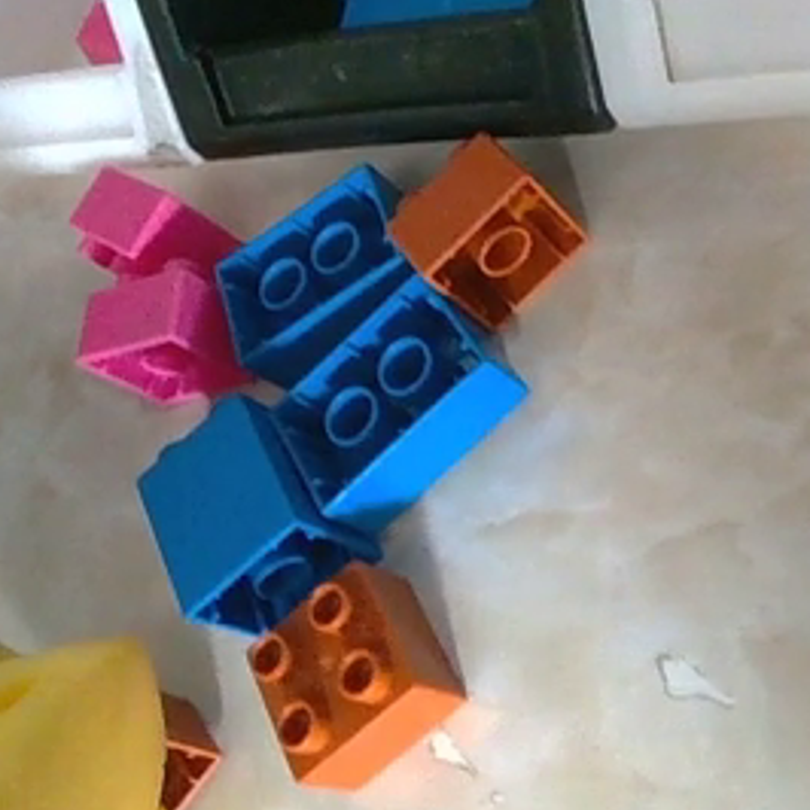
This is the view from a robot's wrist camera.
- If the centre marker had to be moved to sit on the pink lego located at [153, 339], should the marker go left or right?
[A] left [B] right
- [A]
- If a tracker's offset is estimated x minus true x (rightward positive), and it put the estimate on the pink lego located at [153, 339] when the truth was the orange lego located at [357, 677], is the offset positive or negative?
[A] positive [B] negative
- [B]
